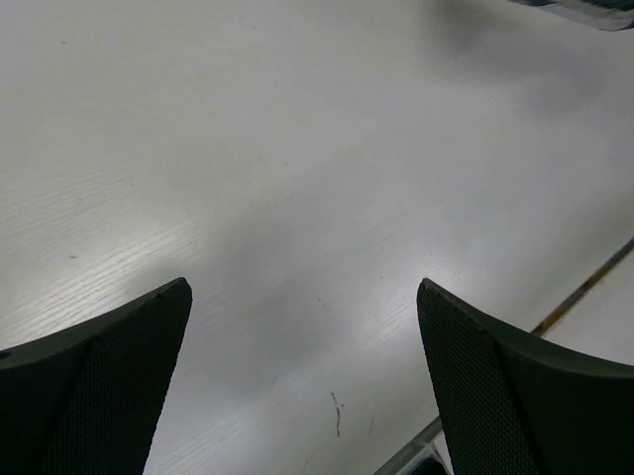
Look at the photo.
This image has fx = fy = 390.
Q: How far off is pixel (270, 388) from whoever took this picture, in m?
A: 0.325 m
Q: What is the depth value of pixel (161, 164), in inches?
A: 12.1 in
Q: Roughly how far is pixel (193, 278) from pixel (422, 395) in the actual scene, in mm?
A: 245 mm
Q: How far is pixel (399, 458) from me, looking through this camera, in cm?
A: 36.0 cm
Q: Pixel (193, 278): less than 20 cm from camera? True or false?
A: false
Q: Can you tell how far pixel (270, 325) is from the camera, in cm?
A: 33.0 cm
